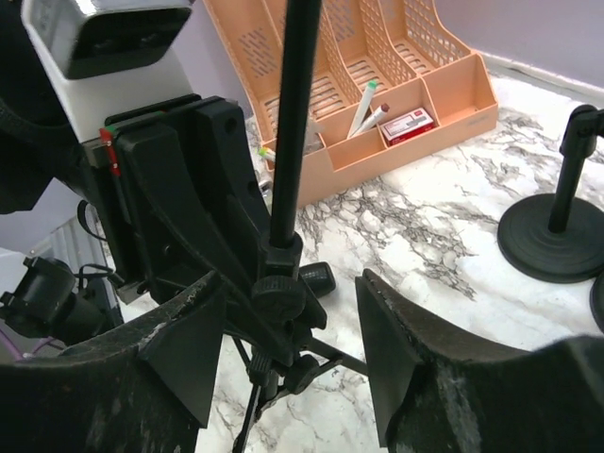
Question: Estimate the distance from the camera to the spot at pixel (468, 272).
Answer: ~42.3 centimeters

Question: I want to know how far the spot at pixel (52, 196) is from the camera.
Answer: ~70.1 centimeters

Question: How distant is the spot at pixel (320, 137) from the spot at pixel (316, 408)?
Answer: ~33.2 centimeters

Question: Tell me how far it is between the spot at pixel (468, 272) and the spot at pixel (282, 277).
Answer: ~34.1 centimeters

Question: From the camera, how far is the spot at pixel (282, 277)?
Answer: ~14.6 centimeters

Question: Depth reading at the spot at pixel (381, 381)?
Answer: ~10.0 centimeters

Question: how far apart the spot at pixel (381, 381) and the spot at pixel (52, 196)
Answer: ~79.1 centimeters

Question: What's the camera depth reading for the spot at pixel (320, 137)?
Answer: ~49.8 centimeters

